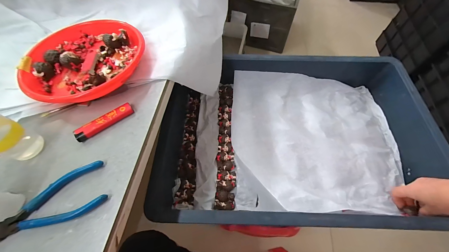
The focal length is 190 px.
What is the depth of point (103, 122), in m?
0.26
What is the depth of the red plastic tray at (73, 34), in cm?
31.2
